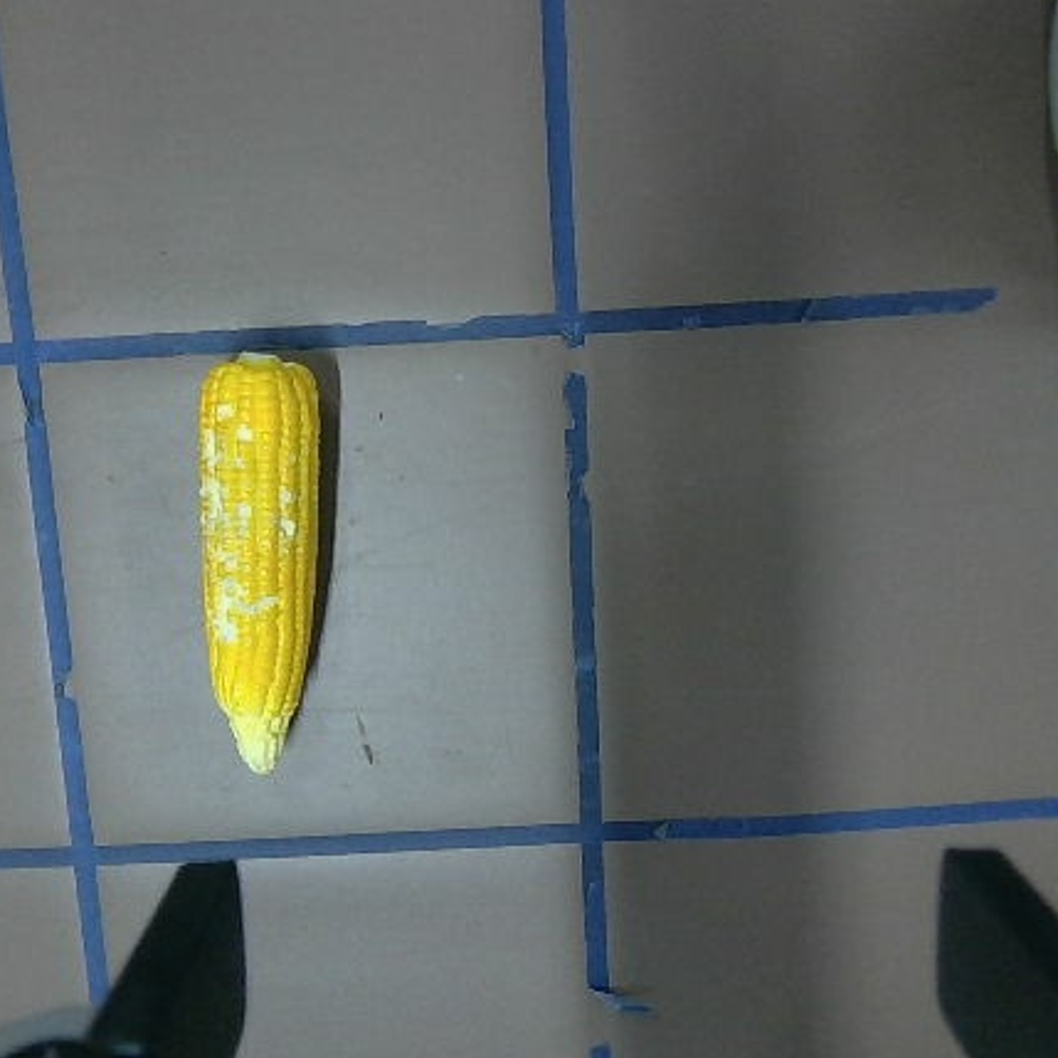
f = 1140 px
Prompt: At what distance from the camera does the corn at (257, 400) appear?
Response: 0.459 m

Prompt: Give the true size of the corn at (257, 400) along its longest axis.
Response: 0.182 m

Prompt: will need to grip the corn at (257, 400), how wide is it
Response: 0.045 m

